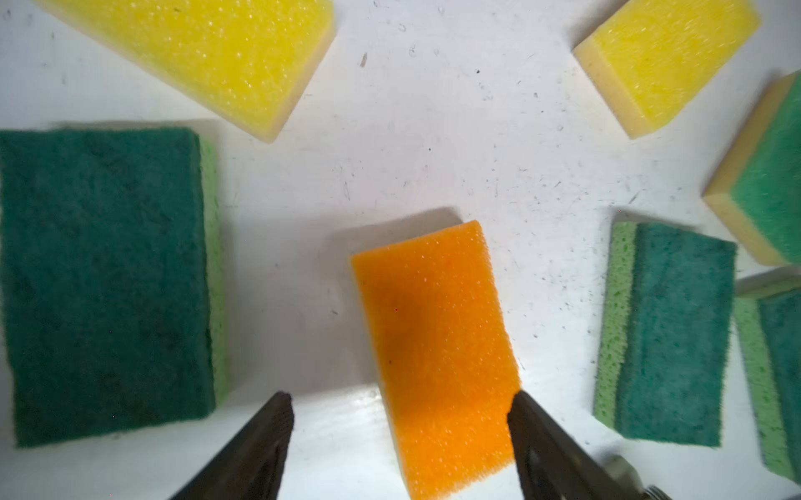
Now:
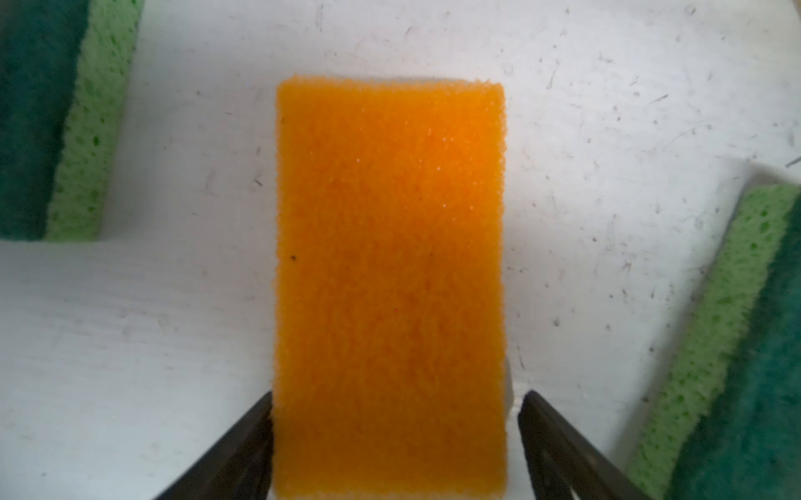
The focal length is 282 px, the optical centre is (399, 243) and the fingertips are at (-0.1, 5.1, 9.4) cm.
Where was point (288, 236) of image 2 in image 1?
[383, 349]
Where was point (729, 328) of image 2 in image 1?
[622, 310]
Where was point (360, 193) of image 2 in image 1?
[417, 310]
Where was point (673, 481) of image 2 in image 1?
[616, 404]
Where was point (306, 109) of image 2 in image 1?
[373, 270]
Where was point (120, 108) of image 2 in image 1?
[224, 293]
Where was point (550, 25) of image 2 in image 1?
[487, 157]
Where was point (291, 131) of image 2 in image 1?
[369, 286]
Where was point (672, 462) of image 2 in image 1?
[614, 393]
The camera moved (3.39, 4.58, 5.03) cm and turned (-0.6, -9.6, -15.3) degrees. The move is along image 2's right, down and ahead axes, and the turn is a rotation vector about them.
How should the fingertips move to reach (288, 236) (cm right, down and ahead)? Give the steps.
Same point in image 1: (383, 349)
Lens distortion: small
Without the rotation = (383, 349) rotated by (0.6, 9.6, 15.3) degrees = (403, 344)
Disparity in x = 403 - 288 = 115 px
Pixels from centre = 403 - 399 = 4 px
Depth = (focal length * move right - pixels from centre * move ahead) / disparity = (282 * 3.39 - 4 * 5.03) / 115 = (955.98 - 20.12) / 115 = 935.86 / 115 = 8.1 cm
Right of the camera = (x - centre x) * depth / focal length = (288 - 399) * 8.1 / 282 = -3.2 cm
Down from the camera = (y - centre y) * depth / focal length = (236 - 243) * 8.1 / 282 = -0.2 cm
Offset = (right, down, depth) - fingertips = (-3.2, -0.2, 8.1) - (-0.1, 5.1, 9.4) = (-3.1, -5.3, -1.3) cm
Between the fingers? no
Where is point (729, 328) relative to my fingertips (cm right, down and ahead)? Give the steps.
Same point in image 1: (622, 310)
Lens distortion: small
Without the rotation = (622, 310) rotated by (0.6, 9.6, 15.3) degrees = (678, 390)
Disparity in y = 390 - 328 = 62 px
Pixels from centre = 390 - 243 = 147 px
Depth = (focal length * move down - pixels from centre * move ahead) / disparity = (282 * 4.58 - 147 * 5.03) / 62 = (1291.56 - 739.41) / 62 = 552.15 / 62 = 8.9 cm
Right of the camera: about 10.4 cm
Down from the camera: about 2.5 cm
Offset = (right, down, depth) - fingertips = (10.4, 2.5, 8.9) - (-0.1, 5.1, 9.4) = (10.5, -2.6, -0.5) cm
Between the fingers? no
